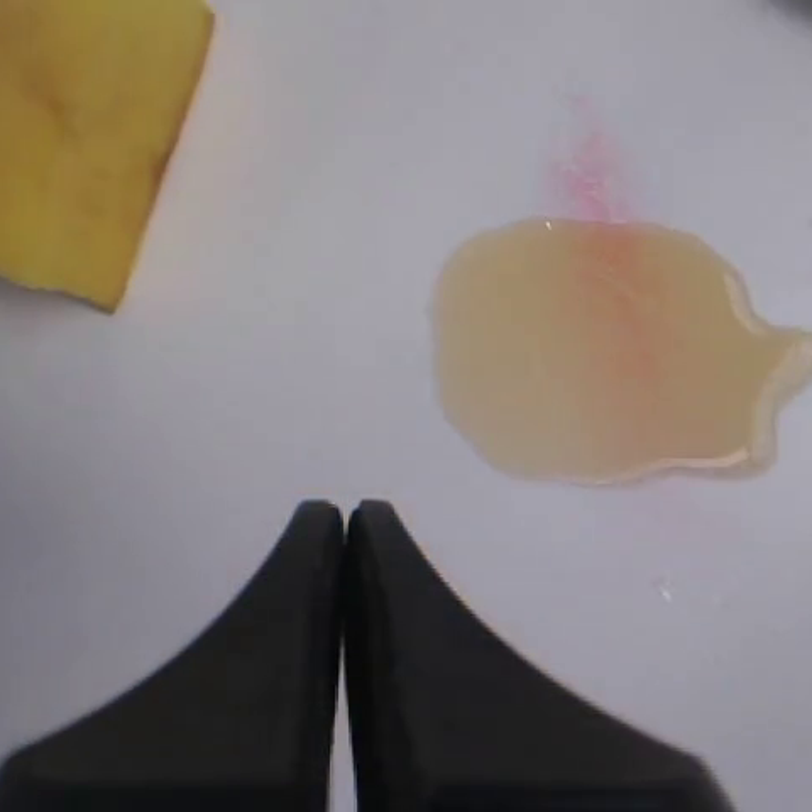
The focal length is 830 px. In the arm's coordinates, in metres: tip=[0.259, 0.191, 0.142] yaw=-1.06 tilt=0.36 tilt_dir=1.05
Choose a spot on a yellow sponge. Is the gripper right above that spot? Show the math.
Yellow sponge: at (5, 127)
Where the gripper would land: (418, 452)
Error right in the picture ≈ -0.110 m
Error up in the picture ≈ 0.092 m
Picture right, in the arm's axes = (cos(yaw), sin(yaw)) = (cos(-1.06), sin(-1.06)) = (0.489, -0.872)
Picture up, in the arm's axes = (-sin(yaw), cos(yaw)) = (0.872, 0.489)
Move = error right · picture right + error up · picture up = -0.110 · (0.489, -0.872) + 0.092 · (0.872, 0.489) = (0.026, 0.141) m
New position = tip + move = (0.259, 0.191) + (0.026, 0.141) = (0.285, 0.332) m
Length of the move = √(0.026² + 0.141²) = 0.143 m
Lined up (within 0.02 m)? 0.143 ≥ 0.02, so no
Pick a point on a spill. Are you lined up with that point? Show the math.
Spill: at (603, 351)
Where the gripper would land: (418, 452)
Error right in the picture ≈ 0.056 m
Error up in the picture ≈ 0.034 m
Picture right, in the arm's axes = (cos(yaw), sin(yaw)) = (cos(-1.06), sin(-1.06)) = (0.489, -0.872)
Picture up, in the arm's axes = (-sin(yaw), cos(yaw)) = (0.872, 0.489)
Move = error right · picture right + error up · picture up = 0.056 · (0.489, -0.872) + 0.034 · (0.872, 0.489) = (0.057, -0.032) m
New position = tip + move = (0.259, 0.191) + (0.057, -0.032) = (0.316, 0.159) m
Length of the move = √(0.057² + (-0.032)²) = 0.065 m
Lined up (within 0.02 m)? 0.065 ≥ 0.02, so no
